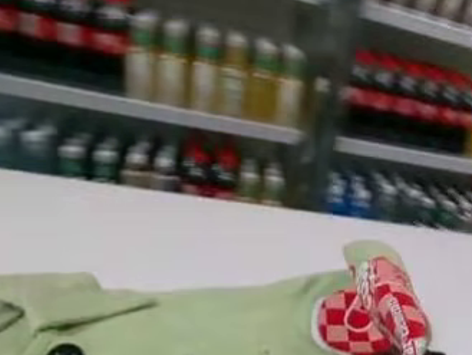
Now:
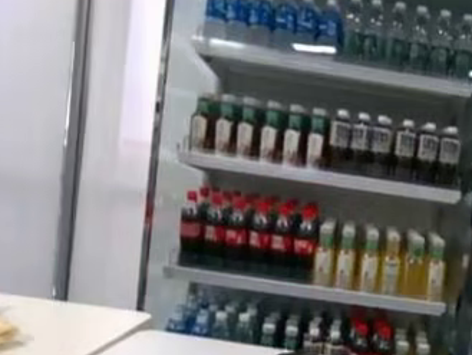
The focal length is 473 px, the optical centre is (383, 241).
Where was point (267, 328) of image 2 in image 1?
[68, 151]
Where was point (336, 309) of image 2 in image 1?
[169, 133]
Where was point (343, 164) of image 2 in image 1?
out of view
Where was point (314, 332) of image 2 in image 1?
[139, 159]
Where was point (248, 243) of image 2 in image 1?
[20, 31]
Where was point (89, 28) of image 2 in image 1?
out of view
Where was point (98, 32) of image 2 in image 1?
out of view
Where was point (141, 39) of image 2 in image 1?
out of view
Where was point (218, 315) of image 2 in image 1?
out of view
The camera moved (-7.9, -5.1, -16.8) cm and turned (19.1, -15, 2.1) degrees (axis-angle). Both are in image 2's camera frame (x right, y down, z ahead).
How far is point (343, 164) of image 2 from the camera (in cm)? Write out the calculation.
Same point in image 1: out of view, so can't triangulate
Estimated depth ≈ 143.7 cm
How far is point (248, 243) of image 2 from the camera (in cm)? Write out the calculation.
Same point in image 1: (20, 31)
Lens distortion: too large to triangulate
Estimated depth ≈ 145.0 cm
